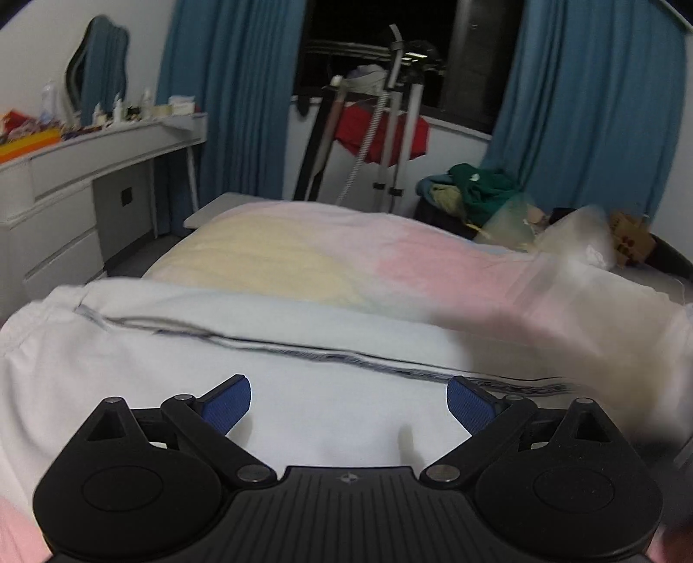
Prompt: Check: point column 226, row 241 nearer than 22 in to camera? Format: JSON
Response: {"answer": true}

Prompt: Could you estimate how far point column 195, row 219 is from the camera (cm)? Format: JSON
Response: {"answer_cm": 106.1}

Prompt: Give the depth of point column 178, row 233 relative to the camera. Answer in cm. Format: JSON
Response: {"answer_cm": 178.7}

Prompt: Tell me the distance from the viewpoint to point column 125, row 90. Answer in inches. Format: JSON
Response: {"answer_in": 40.4}

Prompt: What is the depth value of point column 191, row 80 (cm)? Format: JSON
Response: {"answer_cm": 131.0}

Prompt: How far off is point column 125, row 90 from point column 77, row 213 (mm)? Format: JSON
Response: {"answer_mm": 819}

